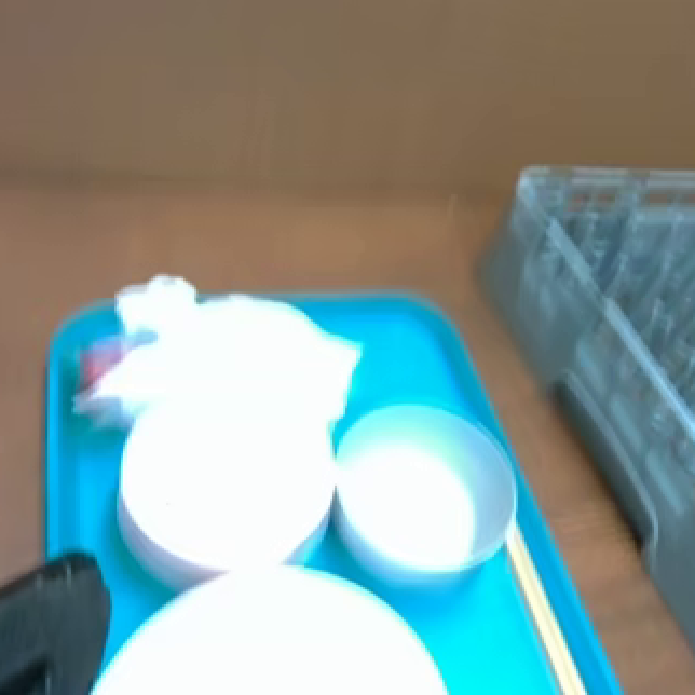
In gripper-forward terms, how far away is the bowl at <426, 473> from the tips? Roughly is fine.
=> 33 cm.
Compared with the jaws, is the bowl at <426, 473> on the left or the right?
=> Left.
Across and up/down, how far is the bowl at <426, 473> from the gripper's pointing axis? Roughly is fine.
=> Left by 1 cm; down by 23 cm.
